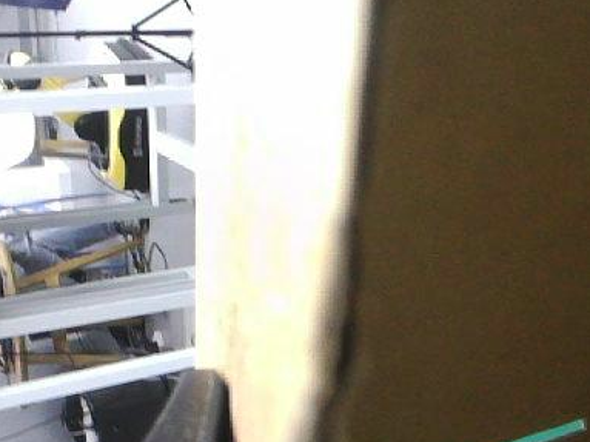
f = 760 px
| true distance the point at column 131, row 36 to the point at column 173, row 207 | 0.7 metres |
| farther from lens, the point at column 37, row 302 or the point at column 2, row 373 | The point at column 2, row 373 |
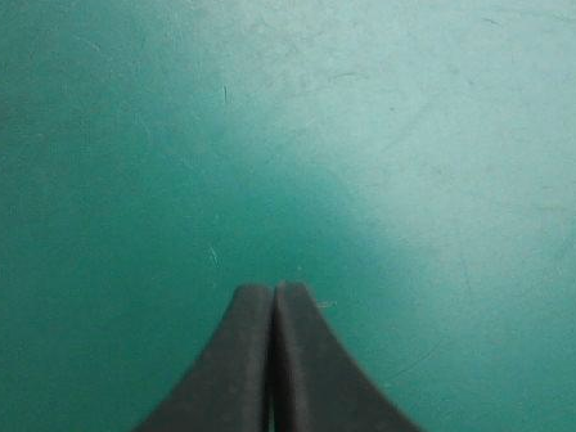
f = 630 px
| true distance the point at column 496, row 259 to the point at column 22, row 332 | 0.2 metres |
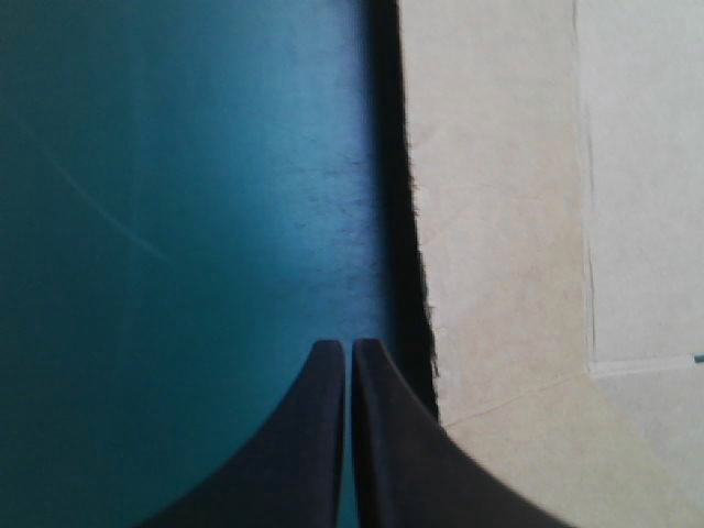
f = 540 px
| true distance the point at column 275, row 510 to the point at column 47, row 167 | 0.2 metres |
